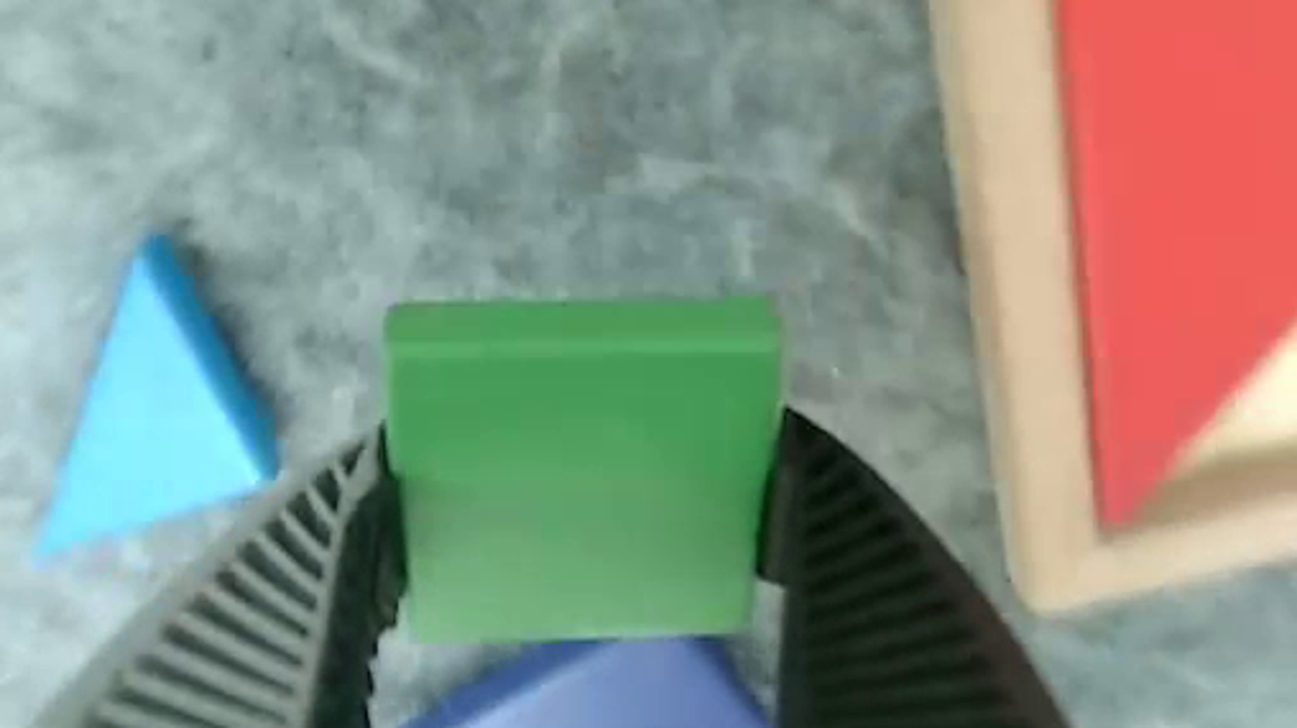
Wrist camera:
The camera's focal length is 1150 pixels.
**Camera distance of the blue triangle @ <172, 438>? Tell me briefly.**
From the viewpoint of this photo, the blue triangle @ <172, 438> is 14.0 centimetres away.

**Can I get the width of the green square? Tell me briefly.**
The green square is roughly 3.7 centimetres across.

